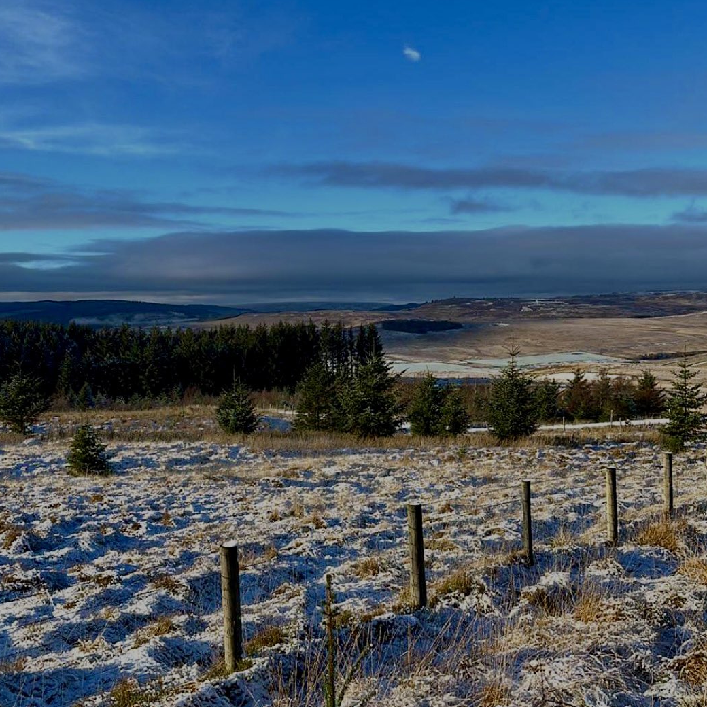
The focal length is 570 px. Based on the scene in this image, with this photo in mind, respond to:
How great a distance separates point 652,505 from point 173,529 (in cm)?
911

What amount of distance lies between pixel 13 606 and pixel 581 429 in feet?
104

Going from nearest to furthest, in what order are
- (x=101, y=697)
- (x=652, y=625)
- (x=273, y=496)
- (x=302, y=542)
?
(x=101, y=697) → (x=652, y=625) → (x=302, y=542) → (x=273, y=496)

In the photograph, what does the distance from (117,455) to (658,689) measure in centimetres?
1863

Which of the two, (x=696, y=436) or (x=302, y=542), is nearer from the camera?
(x=302, y=542)

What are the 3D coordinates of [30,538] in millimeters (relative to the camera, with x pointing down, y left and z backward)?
(3162, 5505, -9651)

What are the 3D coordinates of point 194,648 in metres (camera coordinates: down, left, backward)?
(2.90, 1.56, -5.53)

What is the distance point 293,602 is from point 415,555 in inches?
65.1

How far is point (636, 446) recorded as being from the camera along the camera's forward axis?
74.2ft

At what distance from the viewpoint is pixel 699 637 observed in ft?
16.7

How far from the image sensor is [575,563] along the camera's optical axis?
24.5ft

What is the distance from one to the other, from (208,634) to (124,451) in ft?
53.7

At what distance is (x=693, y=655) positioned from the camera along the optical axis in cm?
481

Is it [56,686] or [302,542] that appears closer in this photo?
[56,686]

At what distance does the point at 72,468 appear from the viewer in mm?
16289

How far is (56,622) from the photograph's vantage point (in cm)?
645

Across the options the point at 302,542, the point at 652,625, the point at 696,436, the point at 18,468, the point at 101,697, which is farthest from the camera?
the point at 696,436

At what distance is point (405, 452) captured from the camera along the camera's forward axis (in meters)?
21.0

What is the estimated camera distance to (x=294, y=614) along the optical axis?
20.2ft

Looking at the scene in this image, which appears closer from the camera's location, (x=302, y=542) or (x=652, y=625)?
(x=652, y=625)

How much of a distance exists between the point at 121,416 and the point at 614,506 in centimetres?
3435

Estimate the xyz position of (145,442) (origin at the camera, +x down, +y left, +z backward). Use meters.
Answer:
(3.59, 8.29, -22.60)

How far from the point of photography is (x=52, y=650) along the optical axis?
5790 mm
